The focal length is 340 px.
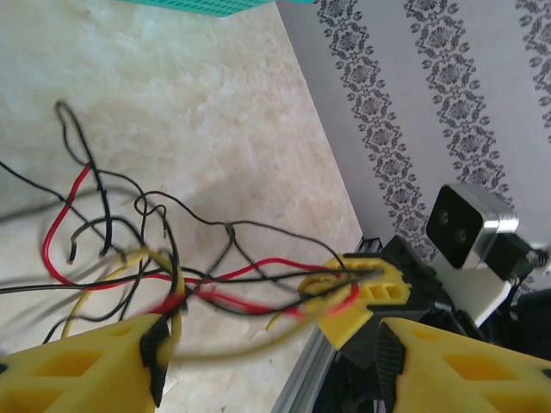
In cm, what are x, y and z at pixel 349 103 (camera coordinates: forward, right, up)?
(62.4, 14.8, 19.5)

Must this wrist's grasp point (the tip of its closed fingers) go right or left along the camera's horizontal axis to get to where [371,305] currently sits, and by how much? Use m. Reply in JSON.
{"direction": "right", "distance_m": 0.056}

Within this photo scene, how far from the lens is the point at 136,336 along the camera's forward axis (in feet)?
0.252

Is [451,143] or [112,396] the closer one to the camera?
[112,396]

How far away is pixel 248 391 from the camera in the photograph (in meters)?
0.287

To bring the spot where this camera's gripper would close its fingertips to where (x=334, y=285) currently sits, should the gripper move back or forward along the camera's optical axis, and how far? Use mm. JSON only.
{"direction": "forward", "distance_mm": 105}

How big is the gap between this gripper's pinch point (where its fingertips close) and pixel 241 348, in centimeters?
22.0

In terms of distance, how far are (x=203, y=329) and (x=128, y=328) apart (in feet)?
0.639

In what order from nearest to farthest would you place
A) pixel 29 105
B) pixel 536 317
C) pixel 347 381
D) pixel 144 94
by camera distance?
pixel 29 105, pixel 536 317, pixel 144 94, pixel 347 381

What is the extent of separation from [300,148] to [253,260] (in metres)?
0.215

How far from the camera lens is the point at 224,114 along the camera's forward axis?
35.6cm

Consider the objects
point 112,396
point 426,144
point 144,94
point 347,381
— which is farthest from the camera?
point 426,144

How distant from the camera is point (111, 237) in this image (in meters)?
0.220

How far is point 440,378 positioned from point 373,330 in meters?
0.140

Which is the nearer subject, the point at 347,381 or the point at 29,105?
the point at 29,105

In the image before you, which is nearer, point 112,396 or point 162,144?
point 112,396

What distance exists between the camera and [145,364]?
0.260 ft

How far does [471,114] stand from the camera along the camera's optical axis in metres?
0.547

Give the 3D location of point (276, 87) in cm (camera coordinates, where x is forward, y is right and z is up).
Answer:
(47.3, 1.0, 17.1)

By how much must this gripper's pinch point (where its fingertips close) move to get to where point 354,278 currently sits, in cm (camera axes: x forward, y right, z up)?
(11.1, 5.0, -0.8)

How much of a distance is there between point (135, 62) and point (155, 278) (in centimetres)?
17.3

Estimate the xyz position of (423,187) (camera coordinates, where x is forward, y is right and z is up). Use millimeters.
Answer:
(620, 282, 41)

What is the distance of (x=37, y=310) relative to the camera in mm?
176

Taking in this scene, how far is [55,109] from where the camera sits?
0.209m

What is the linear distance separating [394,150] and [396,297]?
47.5 centimetres

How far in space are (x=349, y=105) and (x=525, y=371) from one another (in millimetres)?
613

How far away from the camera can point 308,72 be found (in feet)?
2.087
